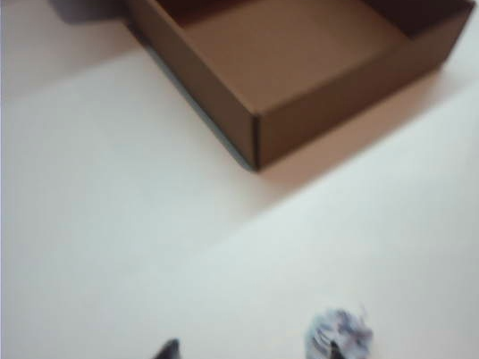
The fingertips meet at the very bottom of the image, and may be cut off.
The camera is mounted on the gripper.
Aim at the paper box at [281, 59] image vertical direction	up
the paper box at [281, 59] distance to camera	13.9 in
